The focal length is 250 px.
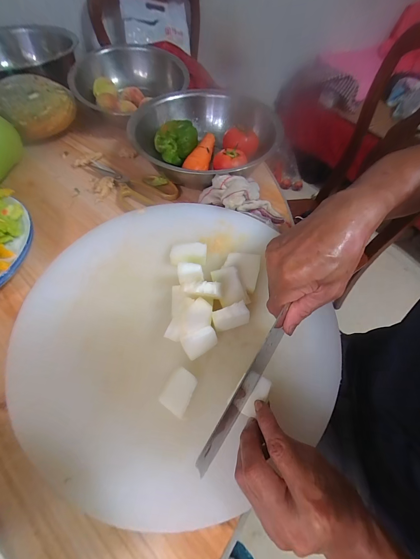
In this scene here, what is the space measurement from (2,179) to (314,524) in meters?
0.726

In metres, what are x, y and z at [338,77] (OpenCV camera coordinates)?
(0.633, -1.000, 1.210)

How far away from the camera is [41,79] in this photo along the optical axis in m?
0.517

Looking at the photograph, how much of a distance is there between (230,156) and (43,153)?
0.432m

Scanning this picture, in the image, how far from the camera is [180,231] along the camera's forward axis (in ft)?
1.315

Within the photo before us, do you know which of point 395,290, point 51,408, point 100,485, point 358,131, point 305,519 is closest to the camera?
point 305,519

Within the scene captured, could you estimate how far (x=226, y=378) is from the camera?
287 mm

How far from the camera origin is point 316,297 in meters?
0.243

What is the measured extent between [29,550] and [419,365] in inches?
18.48

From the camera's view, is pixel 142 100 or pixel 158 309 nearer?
pixel 158 309

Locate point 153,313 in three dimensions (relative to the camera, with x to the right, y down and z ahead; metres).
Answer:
(-0.078, 0.047, 0.337)

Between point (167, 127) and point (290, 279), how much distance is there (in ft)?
1.477

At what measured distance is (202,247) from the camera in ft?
1.215

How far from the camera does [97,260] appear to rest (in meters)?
0.372

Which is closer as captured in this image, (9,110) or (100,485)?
(100,485)

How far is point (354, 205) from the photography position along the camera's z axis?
23.2 centimetres

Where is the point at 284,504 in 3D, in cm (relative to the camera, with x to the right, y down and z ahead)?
(5.7, 17.3, 18.9)

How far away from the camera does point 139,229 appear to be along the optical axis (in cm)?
39.9

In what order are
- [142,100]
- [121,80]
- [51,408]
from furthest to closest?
1. [121,80]
2. [142,100]
3. [51,408]

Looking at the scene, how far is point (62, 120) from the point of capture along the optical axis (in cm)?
54.2

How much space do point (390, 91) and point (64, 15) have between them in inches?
60.32

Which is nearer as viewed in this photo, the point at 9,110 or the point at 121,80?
the point at 9,110

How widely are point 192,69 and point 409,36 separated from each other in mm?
643
